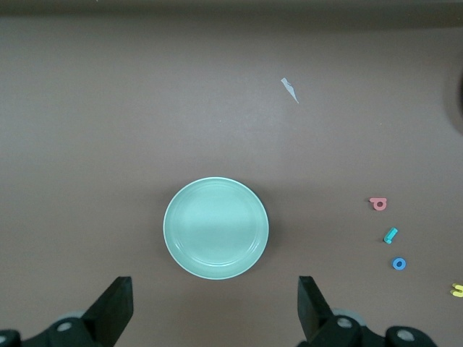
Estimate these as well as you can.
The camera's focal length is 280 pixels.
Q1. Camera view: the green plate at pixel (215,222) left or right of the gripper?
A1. left

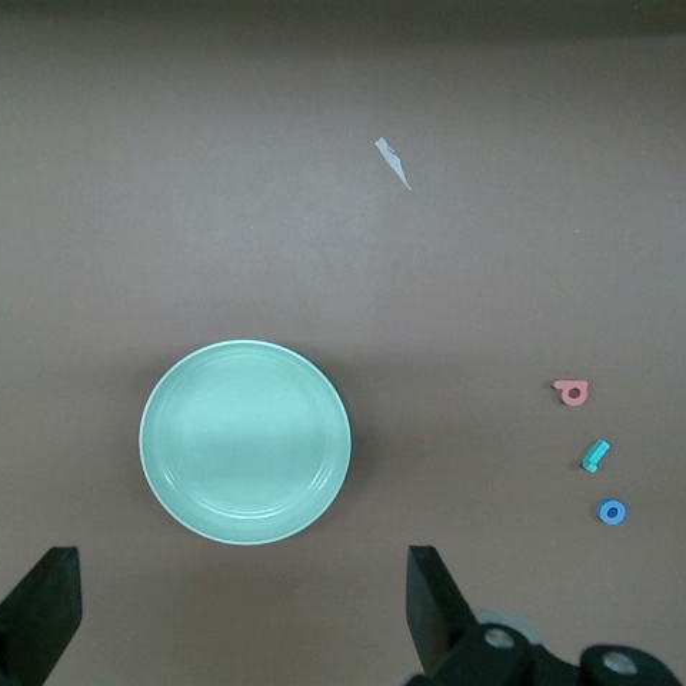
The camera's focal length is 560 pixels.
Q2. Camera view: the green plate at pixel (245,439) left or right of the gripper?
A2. left

